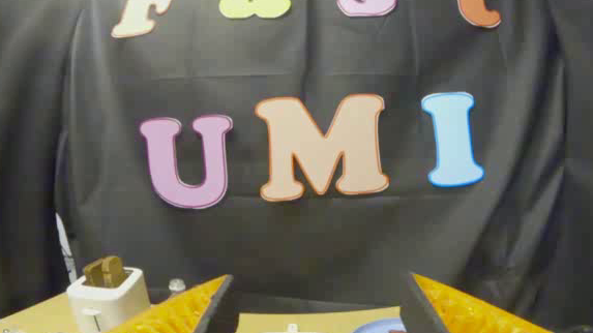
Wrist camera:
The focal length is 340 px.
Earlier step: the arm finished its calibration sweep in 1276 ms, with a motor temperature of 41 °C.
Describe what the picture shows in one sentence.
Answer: Two yellow gripper fingers point toward a table with a white toaster holding bread on the left and part of a blue round item at the bottom, in front of a black cloth with colourful letters spelling UMI.
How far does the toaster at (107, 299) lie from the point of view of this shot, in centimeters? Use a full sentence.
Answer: Looking through the camera, the toaster at (107, 299) is about 50.7cm away.
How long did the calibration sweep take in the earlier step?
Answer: 1276 ms
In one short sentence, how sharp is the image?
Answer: The image is a little soft, but the main shapes are easy to make out.
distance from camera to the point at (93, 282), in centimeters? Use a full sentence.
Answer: From the viewpoint of this photo, the point at (93, 282) is 55.7cm away.
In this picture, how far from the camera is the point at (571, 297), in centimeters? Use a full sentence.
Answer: The point at (571, 297) has a depth from the camera of 72.8cm.
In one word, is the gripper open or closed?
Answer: Open
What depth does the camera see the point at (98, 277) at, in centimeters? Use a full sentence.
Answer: From the look of it, the point at (98, 277) is 57.3cm from the camera.
